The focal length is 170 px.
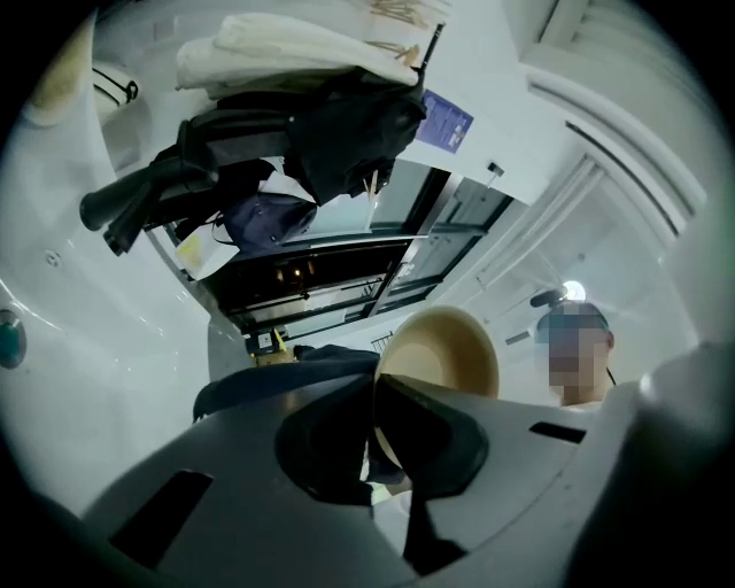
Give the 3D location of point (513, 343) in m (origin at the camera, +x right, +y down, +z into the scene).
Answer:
(3.139, 1.192, 3.094)

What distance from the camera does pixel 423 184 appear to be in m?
1.638

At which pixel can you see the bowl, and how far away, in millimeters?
(447,355), 134 millimeters

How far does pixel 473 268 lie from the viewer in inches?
131.93

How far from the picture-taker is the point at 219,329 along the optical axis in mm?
1801

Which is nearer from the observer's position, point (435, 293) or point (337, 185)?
point (337, 185)

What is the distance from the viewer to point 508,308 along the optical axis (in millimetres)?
3210

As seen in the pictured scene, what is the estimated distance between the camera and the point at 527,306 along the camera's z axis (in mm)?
2845

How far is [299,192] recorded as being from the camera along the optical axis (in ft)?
1.918

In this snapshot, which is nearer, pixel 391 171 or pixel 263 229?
pixel 263 229

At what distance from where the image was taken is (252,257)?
1381 mm

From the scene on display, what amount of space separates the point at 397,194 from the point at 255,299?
211.1 cm

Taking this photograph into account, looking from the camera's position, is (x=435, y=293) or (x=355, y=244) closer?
(x=355, y=244)

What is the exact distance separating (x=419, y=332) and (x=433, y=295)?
15.342 ft

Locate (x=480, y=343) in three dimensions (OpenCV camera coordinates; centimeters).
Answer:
(9.0, 4.4, 12.5)

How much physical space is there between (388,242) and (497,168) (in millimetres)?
1352

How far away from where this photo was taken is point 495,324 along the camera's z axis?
3530 millimetres

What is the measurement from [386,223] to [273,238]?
1.578 metres
